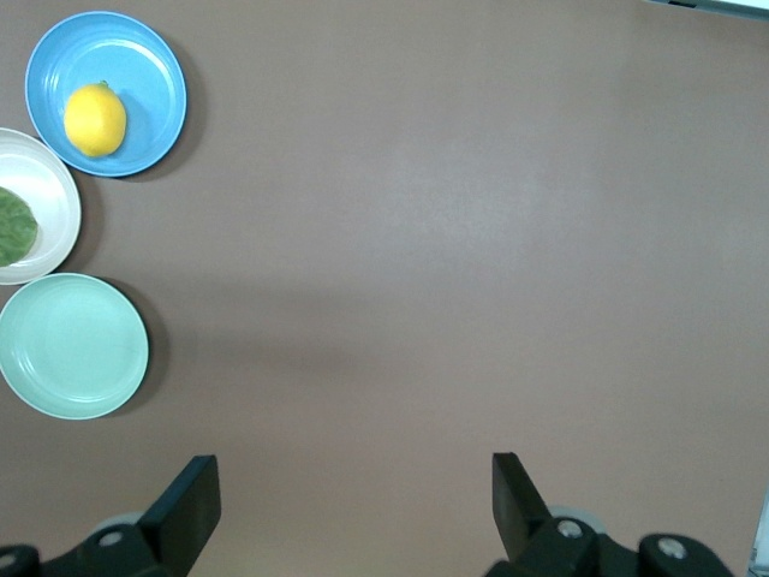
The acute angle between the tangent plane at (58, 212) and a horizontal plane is 4 degrees.
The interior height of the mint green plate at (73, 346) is 15 mm.
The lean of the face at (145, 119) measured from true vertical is 89 degrees.
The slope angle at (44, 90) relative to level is 23 degrees.
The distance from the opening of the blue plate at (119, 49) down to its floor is 14 mm.
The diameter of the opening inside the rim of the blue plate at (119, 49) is 188 mm.
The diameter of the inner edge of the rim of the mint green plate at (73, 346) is 183 mm.
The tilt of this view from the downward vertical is 6 degrees.
